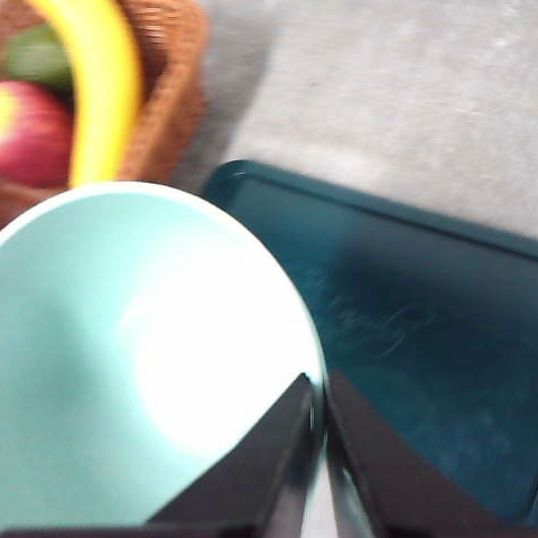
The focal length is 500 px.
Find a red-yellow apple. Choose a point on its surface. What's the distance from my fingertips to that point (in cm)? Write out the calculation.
Where the fingertips would meet: at (321, 388), depth ≈ 12.3 cm
Red-yellow apple: at (10, 126), depth ≈ 33.4 cm
Ahead = object depth - fingertip depth = 33.4 - 12.3 = 21.1 cm
Right of the fingertips ≈ -20.2 cm
Down from the fingertips ≈ -12.3 cm
Total distance = √(ahead² + right² + down²) = √(21.1² + (-20.2)² + (-12.3)²) = 31.7 cm
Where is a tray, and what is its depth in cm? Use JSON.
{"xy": [471, 330], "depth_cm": 28.7}
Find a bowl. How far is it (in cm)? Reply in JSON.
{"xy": [130, 330], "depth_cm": 18.2}
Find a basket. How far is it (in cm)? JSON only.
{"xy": [169, 28], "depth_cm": 35.1}
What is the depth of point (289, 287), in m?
0.12
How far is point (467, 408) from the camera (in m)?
0.28
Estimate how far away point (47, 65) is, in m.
0.36
